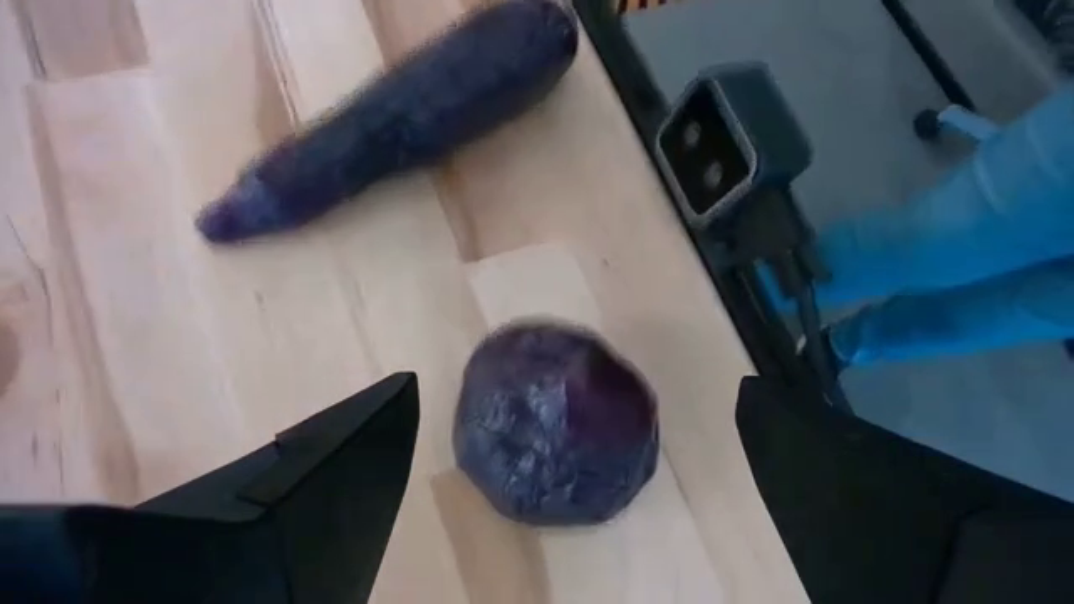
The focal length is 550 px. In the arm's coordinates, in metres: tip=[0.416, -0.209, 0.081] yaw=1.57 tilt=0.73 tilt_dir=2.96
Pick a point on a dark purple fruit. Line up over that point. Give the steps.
Dark purple fruit: pixel (557, 437)
Going straight down, the gripper lands at: (557, 428)
Offset right in the picture ≈ 0.000 m
Offset up in the picture ≈ -0.003 m
Picture right, in the arm's axes = (cos(yaw), sin(yaw)) = (cos(1.57), sin(1.57)) = (0.001, 1.000)
Picture up, in the arm's axes = (-sin(yaw), cos(yaw)) = (-1.000, 0.001)
Move = offset right × picture right + offset up × picture up = 0.000 × (0.001, 1.000) + (-0.003) × (-1.000, 0.001) = (0.003, 0.000) m
Goal = tip + move = (0.416, -0.209) + (0.003, 0.000) = (0.419, -0.209) m
Length of the move = √(0.003² + 0.000²) = 0.003 m
Lined up already (within 0.02 m)? 0.003 < 0.02, so yes
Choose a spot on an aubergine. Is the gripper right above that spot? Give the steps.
Aubergine: pixel (487, 69)
Going straight down, the gripper lands at: (557, 428)
Offset right in the picture ≈ -0.022 m
Offset up in the picture ≈ 0.132 m
Picture right, in the arm's axes = (cos(yaw), sin(yaw)) = (cos(1.57), sin(1.57)) = (0.001, 1.000)
Picture up, in the arm's axes = (-sin(yaw), cos(yaw)) = (-1.000, 0.001)
Move = offset right × picture right + offset up × picture up = -0.022 × (0.001, 1.000) + 0.132 × (-1.000, 0.001) = (-0.132, -0.022) m
Goal = tip + move = (0.416, -0.209) + (-0.132, -0.022) = (0.284, -0.231) m
Length of the move = √((-0.132)² + (-0.022)²) = 0.134 m
Lined up (within 0.02 m)? 0.134 ≥ 0.02, so no
